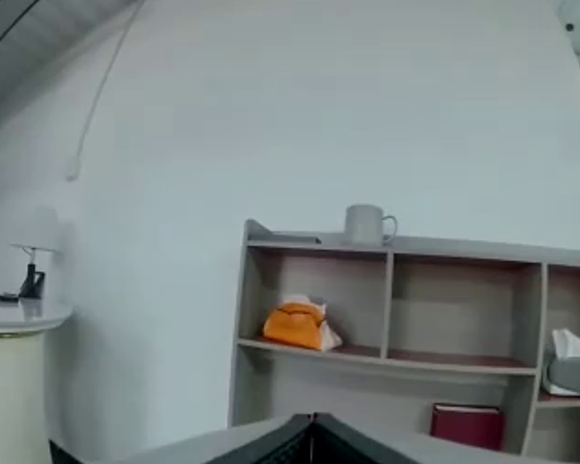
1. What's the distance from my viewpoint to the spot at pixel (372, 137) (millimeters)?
approx. 717 millimeters
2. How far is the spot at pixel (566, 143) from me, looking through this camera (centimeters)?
approx. 54.5 centimeters
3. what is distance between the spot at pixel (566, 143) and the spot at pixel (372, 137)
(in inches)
approx. 21.2 inches
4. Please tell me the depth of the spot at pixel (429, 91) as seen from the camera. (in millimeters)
approx. 700 millimeters
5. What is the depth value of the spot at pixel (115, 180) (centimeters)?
approx. 101.2 centimeters
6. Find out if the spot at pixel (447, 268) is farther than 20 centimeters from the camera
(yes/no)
yes
